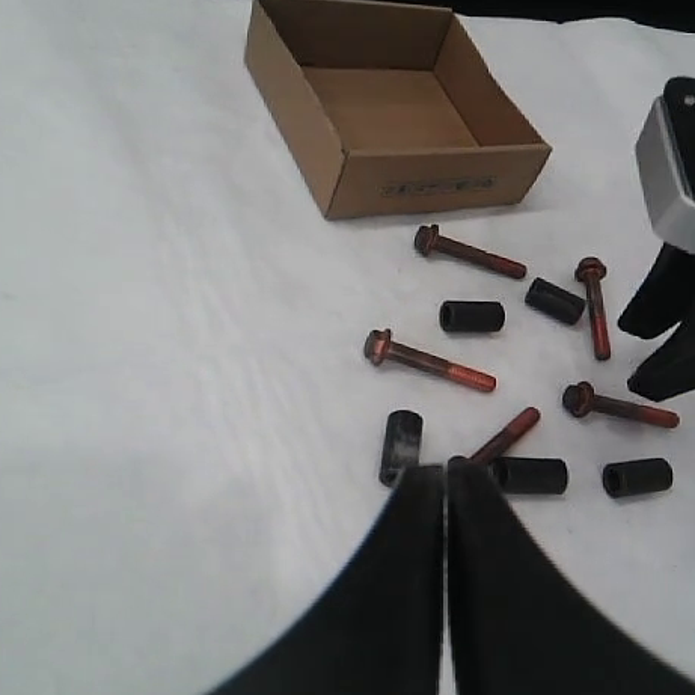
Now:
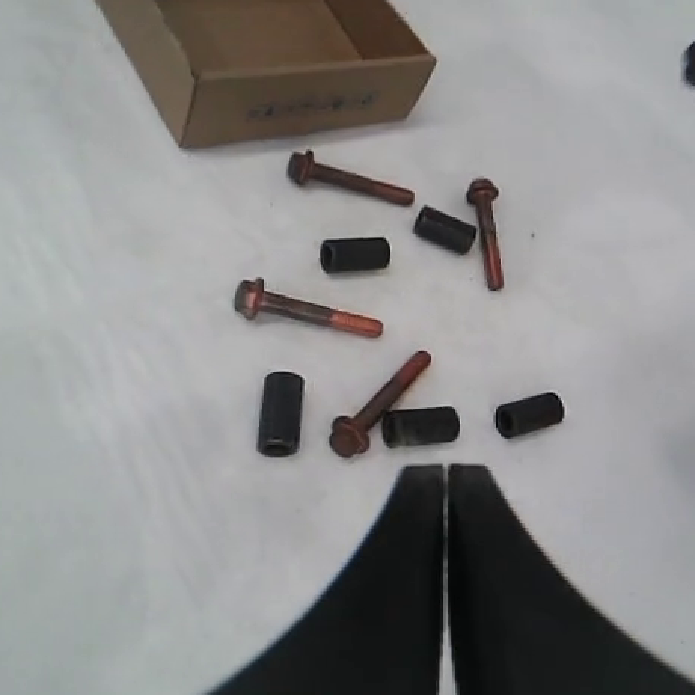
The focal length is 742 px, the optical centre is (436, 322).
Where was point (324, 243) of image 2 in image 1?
[445, 304]
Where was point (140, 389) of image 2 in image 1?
[280, 417]
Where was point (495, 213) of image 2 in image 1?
[602, 290]
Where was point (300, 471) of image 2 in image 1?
hidden
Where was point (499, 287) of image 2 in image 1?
[606, 357]
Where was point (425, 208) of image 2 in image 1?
[538, 280]
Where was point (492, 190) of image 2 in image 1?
[600, 268]
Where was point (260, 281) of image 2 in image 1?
[388, 331]
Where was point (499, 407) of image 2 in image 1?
[607, 467]
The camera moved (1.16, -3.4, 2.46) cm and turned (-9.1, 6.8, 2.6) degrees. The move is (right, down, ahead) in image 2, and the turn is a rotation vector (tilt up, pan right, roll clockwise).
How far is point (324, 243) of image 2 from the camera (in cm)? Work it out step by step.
Match in image 1: (445, 304)
Lens distortion: small
Corrected for the turn = (445, 304) rotated by (9.1, -6.8, -2.6) degrees = (352, 186)
Disparity in y = 186 - 243 = -57 px
Pixels from centre = 186 - 322 = -136 px
Depth = (focal length * move down - pixels from centre * move ahead) / disparity = (742 * (-3.4) - (-136) * 2.46) / (-57) = (-2522.8 - (-334.56)) / (-57) = -2188.24 / (-57) = 38.4 cm
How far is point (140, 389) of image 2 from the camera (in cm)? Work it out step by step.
Match in image 1: (280, 417)
Lens distortion: small
Corrected for the turn = (280, 417) rotated by (9.1, -6.8, -2.6) degrees = (189, 309)
Disparity in y = 309 - 389 = -80 px
Pixels from centre = 309 - 322 = -13 px
Depth = (focal length * move down - pixels from centre * move ahead) / disparity = (742 * (-3.4) - (-13) * 2.46) / (-80) = (-2522.8 - (-31.98)) / (-80) = -2490.82 / (-80) = 31.1 cm
